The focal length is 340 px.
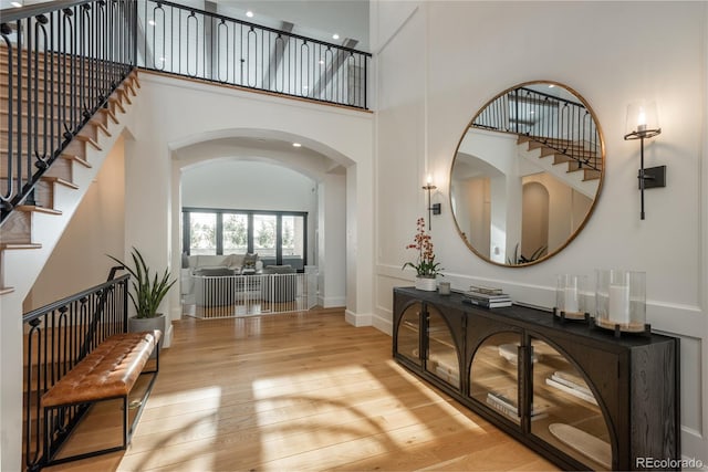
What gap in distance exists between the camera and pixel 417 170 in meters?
4.03

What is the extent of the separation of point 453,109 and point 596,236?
1917 mm

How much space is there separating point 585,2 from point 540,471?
288 cm

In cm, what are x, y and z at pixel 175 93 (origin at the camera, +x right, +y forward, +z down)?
(-210, 399, -168)

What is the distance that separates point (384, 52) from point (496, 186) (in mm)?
3043

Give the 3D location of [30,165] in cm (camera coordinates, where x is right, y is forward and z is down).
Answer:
(-158, 166, -35)

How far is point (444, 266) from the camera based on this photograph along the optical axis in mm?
3561

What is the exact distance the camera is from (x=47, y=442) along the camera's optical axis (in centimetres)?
189

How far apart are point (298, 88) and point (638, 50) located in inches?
318

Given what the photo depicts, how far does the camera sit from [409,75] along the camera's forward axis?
421 centimetres

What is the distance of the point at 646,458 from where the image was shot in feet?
5.22

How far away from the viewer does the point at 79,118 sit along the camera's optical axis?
8.29 ft

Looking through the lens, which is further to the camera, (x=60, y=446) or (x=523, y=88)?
(x=523, y=88)

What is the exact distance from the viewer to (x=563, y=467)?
1839 millimetres

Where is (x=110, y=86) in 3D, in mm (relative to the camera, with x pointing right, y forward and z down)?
(-2146, 2986, -1314)

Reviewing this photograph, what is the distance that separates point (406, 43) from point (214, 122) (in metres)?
2.61

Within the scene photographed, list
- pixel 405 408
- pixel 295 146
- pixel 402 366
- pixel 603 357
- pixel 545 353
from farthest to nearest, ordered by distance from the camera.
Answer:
pixel 295 146, pixel 402 366, pixel 405 408, pixel 545 353, pixel 603 357

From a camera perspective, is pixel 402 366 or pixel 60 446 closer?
pixel 60 446

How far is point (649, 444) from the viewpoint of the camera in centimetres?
161

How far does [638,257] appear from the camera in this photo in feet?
6.31

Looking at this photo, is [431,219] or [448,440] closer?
[448,440]

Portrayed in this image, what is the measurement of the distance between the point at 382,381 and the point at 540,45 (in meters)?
2.98

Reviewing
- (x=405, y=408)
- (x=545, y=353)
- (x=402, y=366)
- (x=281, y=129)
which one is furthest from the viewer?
(x=281, y=129)
